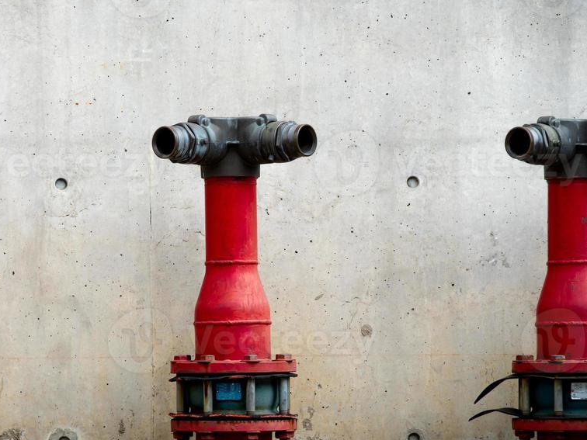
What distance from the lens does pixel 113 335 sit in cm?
848

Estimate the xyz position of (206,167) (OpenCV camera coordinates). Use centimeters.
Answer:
(-50, -30, 779)

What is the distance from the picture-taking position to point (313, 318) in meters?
8.65

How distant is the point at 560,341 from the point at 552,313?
0.56 feet

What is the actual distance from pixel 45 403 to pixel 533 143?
11.0 feet

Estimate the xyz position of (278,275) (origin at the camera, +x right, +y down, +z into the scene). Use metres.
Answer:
(-0.10, 0.35, 8.64)

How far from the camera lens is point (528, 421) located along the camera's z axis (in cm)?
788

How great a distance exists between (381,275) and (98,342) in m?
1.85

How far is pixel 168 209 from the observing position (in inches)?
337

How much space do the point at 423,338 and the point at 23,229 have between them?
8.64ft

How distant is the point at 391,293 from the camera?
28.7 feet

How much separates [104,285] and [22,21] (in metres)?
1.75

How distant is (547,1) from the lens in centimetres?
889

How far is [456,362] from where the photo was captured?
877 centimetres

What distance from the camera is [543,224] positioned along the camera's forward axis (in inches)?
351

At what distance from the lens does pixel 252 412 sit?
757cm

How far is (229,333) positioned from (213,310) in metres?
0.16

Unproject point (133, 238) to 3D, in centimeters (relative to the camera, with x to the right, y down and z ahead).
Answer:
(-101, 12, 852)
